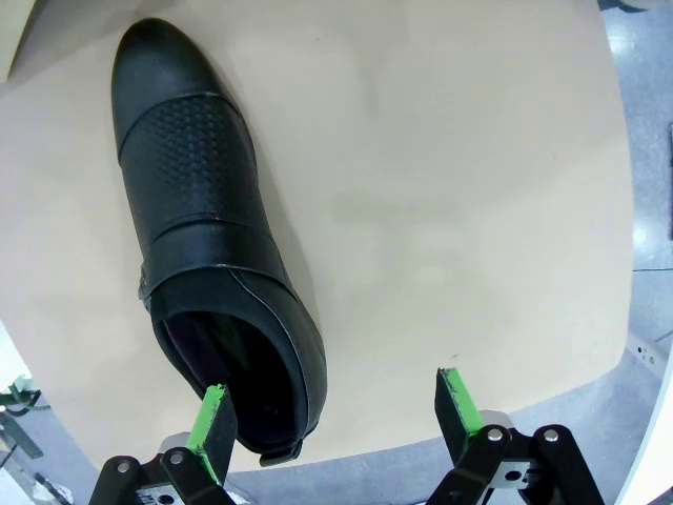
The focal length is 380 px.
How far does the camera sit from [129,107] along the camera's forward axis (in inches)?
7.33

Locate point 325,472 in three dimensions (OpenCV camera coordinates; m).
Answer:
(-0.040, 0.924, 1.507)

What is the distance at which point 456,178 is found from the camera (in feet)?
0.789

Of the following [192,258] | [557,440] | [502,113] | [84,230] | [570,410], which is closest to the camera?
[557,440]

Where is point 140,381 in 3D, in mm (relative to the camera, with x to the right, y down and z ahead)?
(-173, 105, 298)

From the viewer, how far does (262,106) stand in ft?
0.739

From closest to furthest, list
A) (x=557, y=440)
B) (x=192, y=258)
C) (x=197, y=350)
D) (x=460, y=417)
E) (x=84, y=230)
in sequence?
(x=557, y=440) < (x=460, y=417) < (x=192, y=258) < (x=197, y=350) < (x=84, y=230)

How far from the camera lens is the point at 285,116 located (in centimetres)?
22.8

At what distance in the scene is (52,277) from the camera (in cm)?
26.6

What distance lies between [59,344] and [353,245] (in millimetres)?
288

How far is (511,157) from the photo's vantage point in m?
0.235

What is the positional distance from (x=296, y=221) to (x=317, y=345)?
0.269 ft

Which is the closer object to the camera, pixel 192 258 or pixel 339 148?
pixel 192 258

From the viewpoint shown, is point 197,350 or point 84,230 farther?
point 84,230

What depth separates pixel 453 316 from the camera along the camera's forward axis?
10.80 inches

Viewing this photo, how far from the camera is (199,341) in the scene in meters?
0.185

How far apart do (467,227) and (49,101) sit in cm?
32.8

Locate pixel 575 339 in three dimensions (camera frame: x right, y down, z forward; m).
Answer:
(0.211, 0.067, 0.284)

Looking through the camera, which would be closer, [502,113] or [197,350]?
[197,350]

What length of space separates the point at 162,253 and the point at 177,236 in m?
0.011

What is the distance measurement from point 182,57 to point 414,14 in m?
0.145

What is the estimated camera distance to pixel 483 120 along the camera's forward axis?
22.7 centimetres

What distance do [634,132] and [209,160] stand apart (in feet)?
4.941
